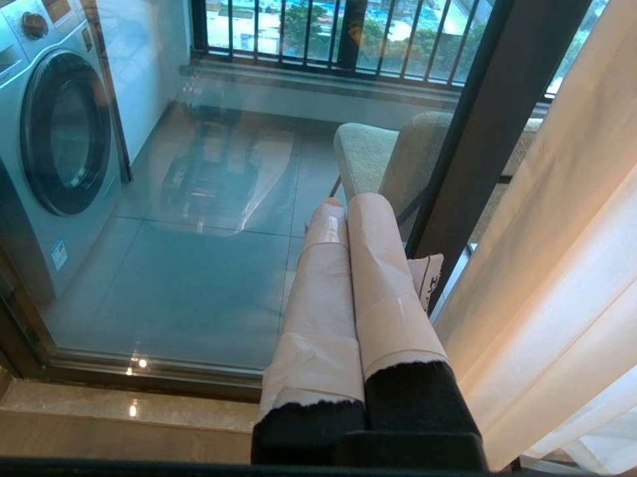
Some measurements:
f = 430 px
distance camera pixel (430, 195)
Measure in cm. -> 100.8
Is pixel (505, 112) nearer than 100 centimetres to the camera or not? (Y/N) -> Y
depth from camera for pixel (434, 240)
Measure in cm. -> 107.1
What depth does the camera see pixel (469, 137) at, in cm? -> 90.6
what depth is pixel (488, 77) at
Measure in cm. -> 83.2
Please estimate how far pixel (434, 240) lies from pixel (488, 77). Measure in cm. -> 40.1
